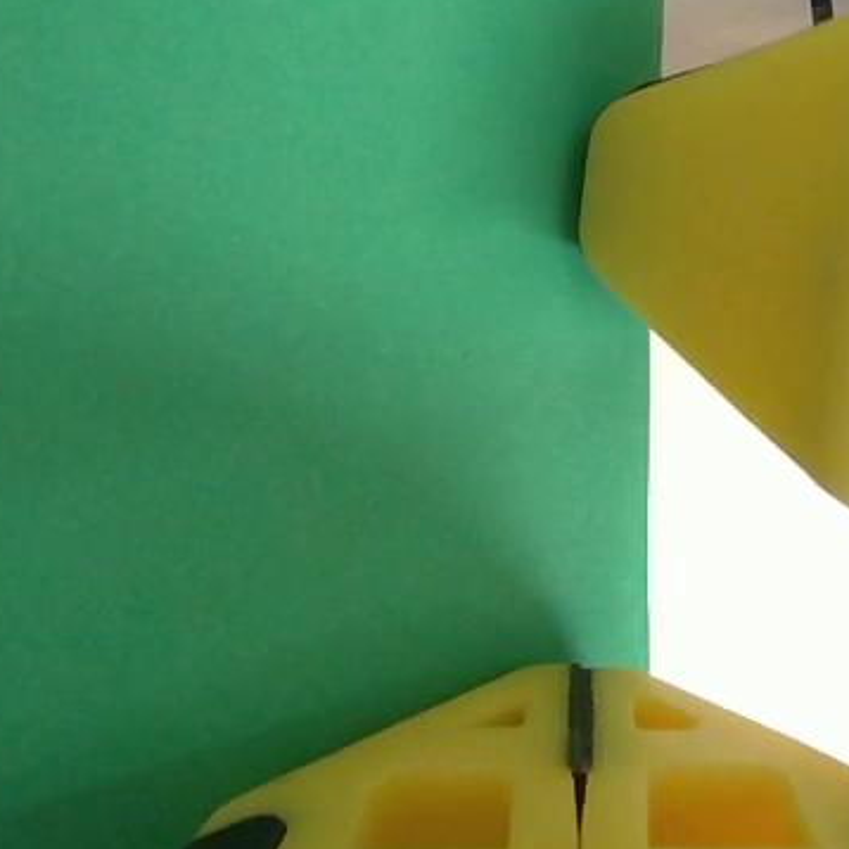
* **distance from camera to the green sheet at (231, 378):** 3 in.
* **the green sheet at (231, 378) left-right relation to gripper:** Left.
